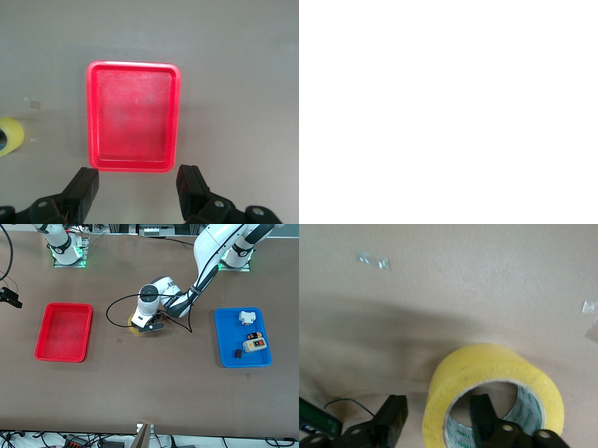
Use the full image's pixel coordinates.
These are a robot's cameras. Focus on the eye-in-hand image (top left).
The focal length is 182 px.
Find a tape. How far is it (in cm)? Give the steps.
Location: (9, 135)
Edges: (12, 118), (12, 150)
Apparent span = 150 - 118 = 32 px
True span ≈ 9.9 cm
Depth = focal length × true span / apparent span = 182 × 9.9 / 32 = 56.3 cm
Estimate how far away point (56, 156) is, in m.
0.579
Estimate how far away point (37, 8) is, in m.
0.491
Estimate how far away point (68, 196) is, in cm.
12.0
